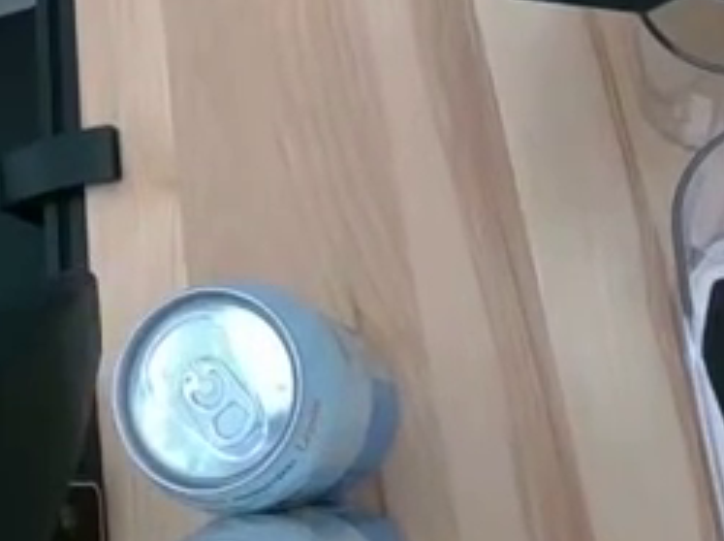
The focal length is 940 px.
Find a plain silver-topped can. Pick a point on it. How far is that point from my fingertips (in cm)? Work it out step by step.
Where the fingertips would meet: pixel (408, 300), depth ~ 10.9 cm
Plain silver-topped can: pixel (257, 405), depth ~ 25.1 cm
Forward = object depth - fingertip depth = 25.1 - 10.9 = 14.2 cm
Right of the fingertips ~ -2.6 cm
Down from the fingertips ~ 5.2 cm
Straight-line distance = sqrt(forward**2 + right**2 + down**2) = sqrt(14.2**2 + (-2.6)**2 + 5.2**2) = 15.3 cm
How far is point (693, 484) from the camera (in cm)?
32.5
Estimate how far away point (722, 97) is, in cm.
36.4
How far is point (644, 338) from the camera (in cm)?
34.4
